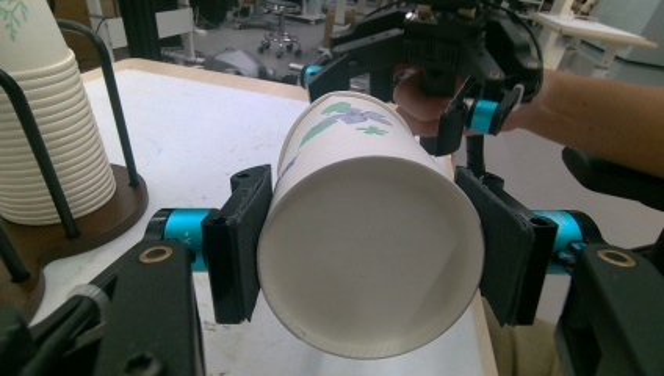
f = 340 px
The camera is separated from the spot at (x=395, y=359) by 200 mm.
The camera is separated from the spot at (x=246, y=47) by 3178 mm.
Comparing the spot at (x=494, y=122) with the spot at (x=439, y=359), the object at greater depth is the spot at (x=439, y=359).
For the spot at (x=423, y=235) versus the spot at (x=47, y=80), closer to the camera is the spot at (x=423, y=235).
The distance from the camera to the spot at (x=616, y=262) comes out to 64 mm.
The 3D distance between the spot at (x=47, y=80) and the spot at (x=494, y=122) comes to 246 mm.
